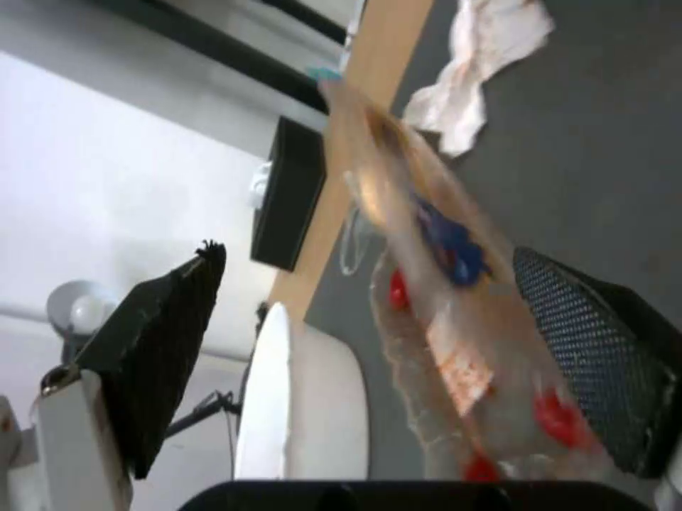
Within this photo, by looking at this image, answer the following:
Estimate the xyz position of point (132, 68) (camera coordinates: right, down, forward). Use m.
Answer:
(-0.441, -0.291, 0.724)

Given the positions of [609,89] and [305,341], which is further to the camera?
[305,341]

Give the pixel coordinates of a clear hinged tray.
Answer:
[455, 341]

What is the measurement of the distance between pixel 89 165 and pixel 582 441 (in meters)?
0.87

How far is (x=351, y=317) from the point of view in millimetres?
434

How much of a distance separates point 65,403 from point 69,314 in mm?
816

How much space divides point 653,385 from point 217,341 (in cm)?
111.8

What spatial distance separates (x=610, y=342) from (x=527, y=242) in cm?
14.6

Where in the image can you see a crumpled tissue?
[482,58]

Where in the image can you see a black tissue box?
(288, 191)

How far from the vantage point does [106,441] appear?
0.07 metres

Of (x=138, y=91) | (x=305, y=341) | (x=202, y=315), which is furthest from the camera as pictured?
(x=138, y=91)

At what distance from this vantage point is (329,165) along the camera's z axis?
656 mm

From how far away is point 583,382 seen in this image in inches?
3.43

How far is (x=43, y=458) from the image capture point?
0.06 meters

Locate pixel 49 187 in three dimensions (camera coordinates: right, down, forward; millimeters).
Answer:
(-617, -103, 723)

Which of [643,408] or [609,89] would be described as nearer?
[643,408]

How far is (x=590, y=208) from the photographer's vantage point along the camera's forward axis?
0.18 m

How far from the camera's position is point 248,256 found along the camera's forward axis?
90.8cm

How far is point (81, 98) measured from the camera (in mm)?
645
